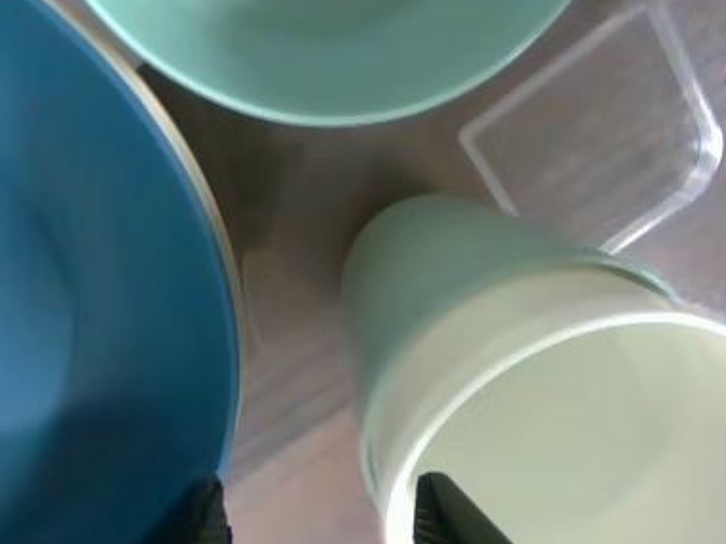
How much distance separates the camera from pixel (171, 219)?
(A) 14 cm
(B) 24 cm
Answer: A
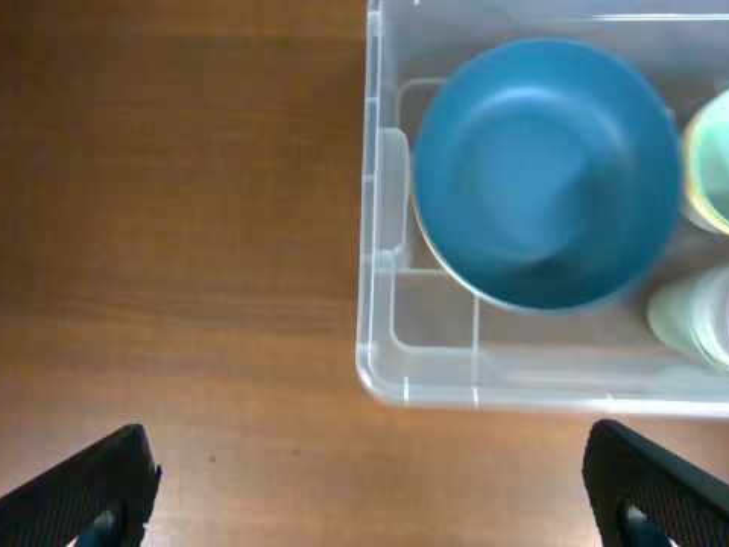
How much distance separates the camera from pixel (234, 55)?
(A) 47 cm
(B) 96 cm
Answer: A
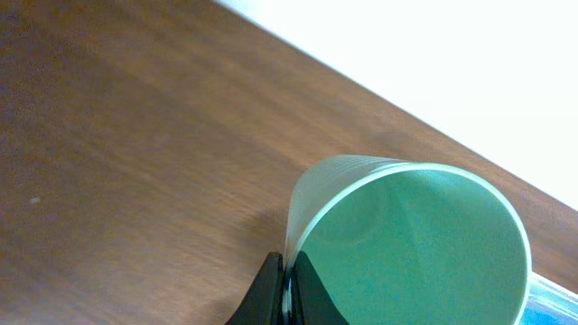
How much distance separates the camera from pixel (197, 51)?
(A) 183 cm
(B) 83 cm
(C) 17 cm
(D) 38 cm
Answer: D
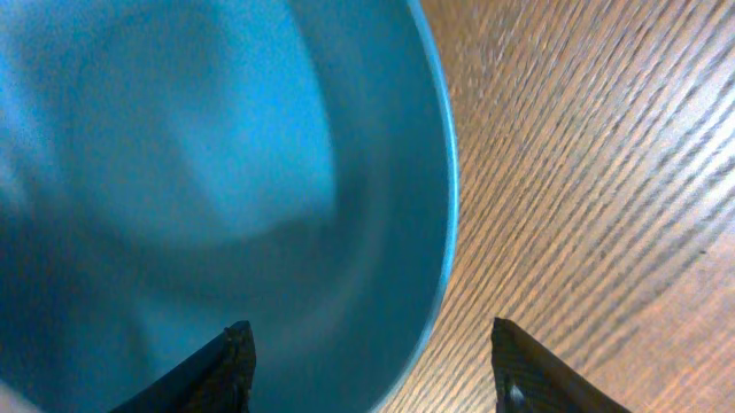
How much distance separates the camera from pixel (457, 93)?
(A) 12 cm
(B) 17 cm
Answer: A
